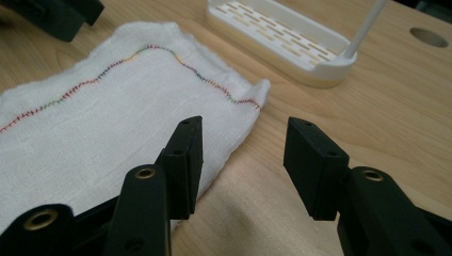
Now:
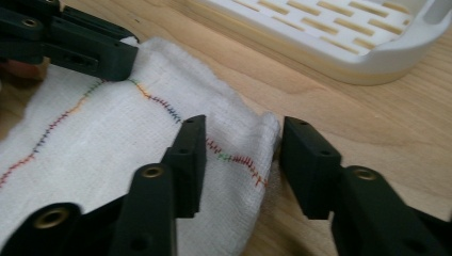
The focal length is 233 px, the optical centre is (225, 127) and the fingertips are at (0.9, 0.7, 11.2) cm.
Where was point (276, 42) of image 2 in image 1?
[263, 52]
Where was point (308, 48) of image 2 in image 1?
[282, 58]
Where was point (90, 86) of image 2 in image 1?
[139, 48]
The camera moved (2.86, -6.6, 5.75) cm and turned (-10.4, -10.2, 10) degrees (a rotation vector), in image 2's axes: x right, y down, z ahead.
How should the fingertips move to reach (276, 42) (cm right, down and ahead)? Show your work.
In image 1: (263, 52)
Lens distortion: small
Without the rotation = (263, 52) rotated by (10.4, 10.2, -10) degrees = (293, -13)
Shift in y = -13 - 42 = -55 px
Pixels from centre = -13 - 127 = -140 px
Depth = (focal length · move down - pixels from centre · move ahead) / shift = (233 · (-6.6) - (-140) · 5.75) / (-55) = (-1537.8 - (-805)) / (-55) = -732.8 / (-55) = 13.3 cm
Right of the camera = (x - centre x) · depth / focal length = (276 - 225) · 13.3 / 233 = 2.9 cm
Down from the camera = (y - centre y) · depth / focal length = (42 - 127) · 13.3 / 233 = -4.9 cm
From the fingertips = (right, down, depth) - fingertips = (2.9, -4.9, 13.3) - (0.9, 0.7, 11.2) = (2.0, -5.6, 2.1) cm
Between the fingers? no
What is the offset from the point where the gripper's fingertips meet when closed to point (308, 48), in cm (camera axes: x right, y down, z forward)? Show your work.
In image 1: (282, 58)
Lens distortion: small
Without the rotation = (282, 58) rotated by (10.4, 10.2, -10) degrees = (316, -12)
Shift in y = -12 - 48 = -60 px
Pixels from centre = -12 - 127 = -139 px
Depth = (focal length · move down - pixels from centre · move ahead) / shift = (233 · (-6.6) - (-139) · 5.75) / (-60) = (-1537.8 - (-799.25)) / (-60) = -738.55 / (-60) = 12.3 cm
Right of the camera = (x - centre x) · depth / focal length = (308 - 225) · 12.3 / 233 = 4.4 cm
Down from the camera = (y - centre y) · depth / focal length = (48 - 127) · 12.3 / 233 = -4.2 cm
From the fingertips = (right, down, depth) - fingertips = (4.4, -4.2, 12.3) - (0.9, 0.7, 11.2) = (3.5, -4.9, 1.1) cm
Between the fingers? no
